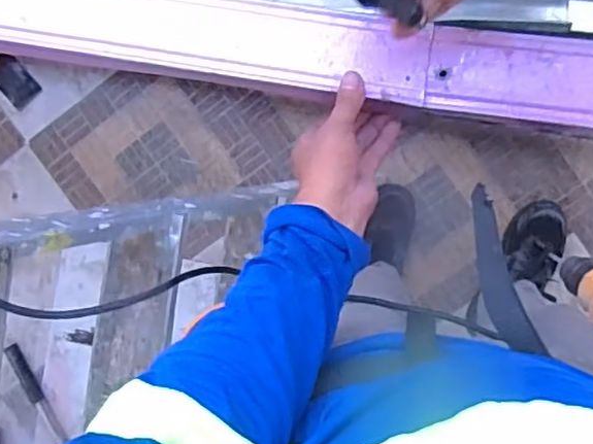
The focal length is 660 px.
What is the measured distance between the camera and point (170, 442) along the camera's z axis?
35.4cm

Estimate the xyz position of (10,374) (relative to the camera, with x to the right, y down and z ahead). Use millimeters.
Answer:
(-645, 344, 1521)

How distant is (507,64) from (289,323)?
0.300 m

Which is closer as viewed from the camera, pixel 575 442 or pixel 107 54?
pixel 575 442

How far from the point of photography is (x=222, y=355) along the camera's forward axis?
409mm

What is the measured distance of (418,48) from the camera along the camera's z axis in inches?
22.38

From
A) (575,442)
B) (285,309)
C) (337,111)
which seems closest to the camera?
(575,442)

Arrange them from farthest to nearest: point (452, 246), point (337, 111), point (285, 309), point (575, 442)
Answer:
point (452, 246), point (337, 111), point (285, 309), point (575, 442)

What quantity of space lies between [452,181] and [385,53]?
0.826m

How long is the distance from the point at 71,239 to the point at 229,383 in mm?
269

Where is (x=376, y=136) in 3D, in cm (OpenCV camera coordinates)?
(7.4, -7.9, 60.3)

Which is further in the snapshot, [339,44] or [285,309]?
[339,44]

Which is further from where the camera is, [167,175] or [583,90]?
[167,175]

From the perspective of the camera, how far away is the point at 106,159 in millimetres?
1443

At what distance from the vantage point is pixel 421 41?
0.567 metres

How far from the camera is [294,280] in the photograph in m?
0.446

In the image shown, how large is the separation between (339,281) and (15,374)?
1277mm

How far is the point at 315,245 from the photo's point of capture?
1.519 ft

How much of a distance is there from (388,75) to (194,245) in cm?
95.1

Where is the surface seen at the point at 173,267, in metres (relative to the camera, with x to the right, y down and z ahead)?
(-0.134, 0.049, 0.729)

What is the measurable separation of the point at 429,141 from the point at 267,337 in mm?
997

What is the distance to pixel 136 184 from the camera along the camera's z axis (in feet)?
4.741

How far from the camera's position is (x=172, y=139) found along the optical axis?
1419 millimetres
